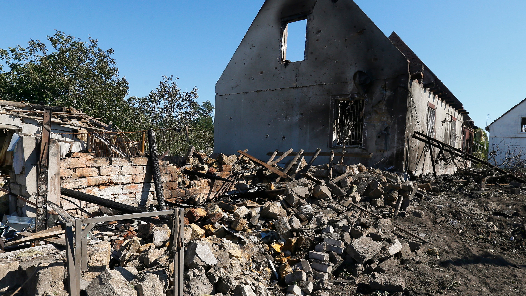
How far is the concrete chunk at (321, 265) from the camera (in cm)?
491.0
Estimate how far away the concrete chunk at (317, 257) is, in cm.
499.2
